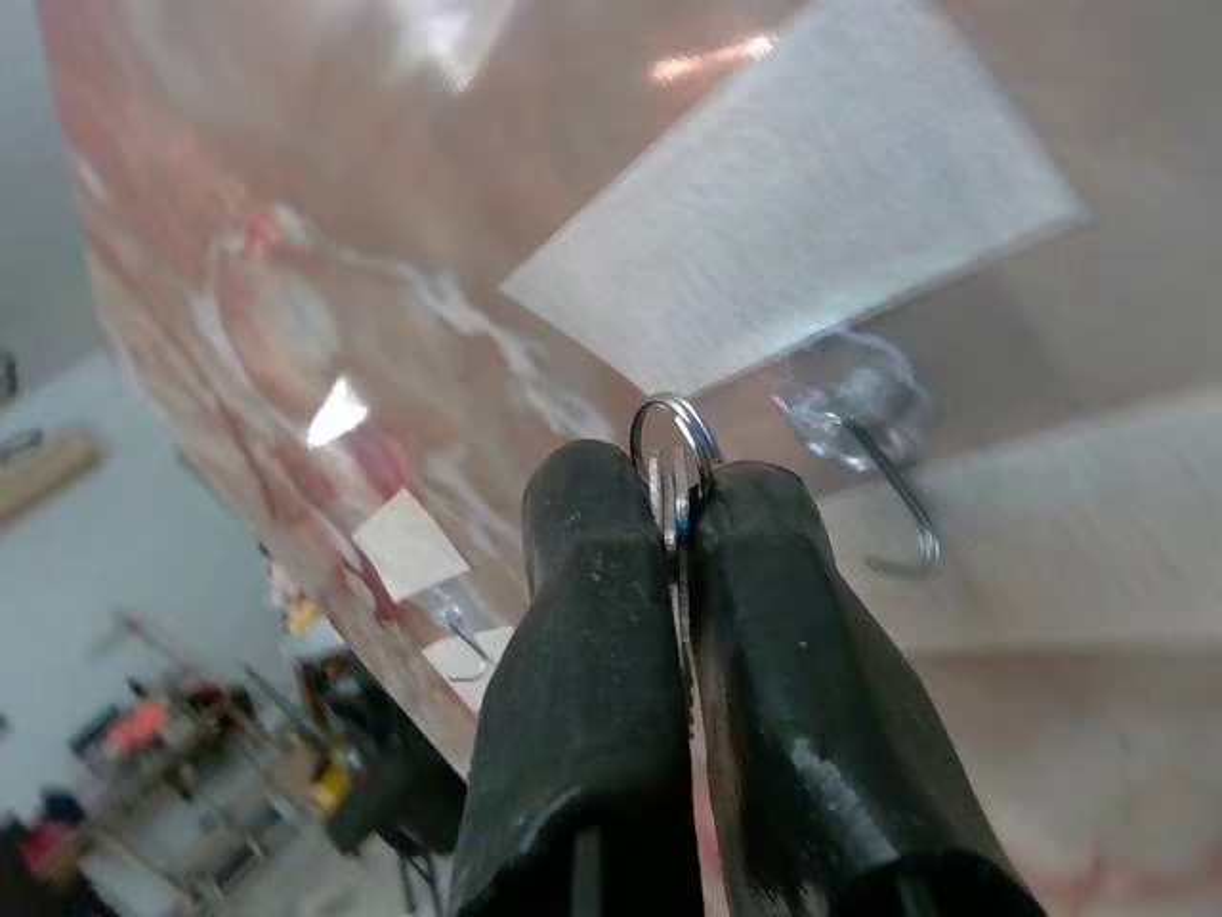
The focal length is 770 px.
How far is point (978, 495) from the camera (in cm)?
10.8
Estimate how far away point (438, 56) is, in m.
0.126
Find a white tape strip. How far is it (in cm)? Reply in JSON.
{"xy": [802, 213], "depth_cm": 9.9}
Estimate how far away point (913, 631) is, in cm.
13.2
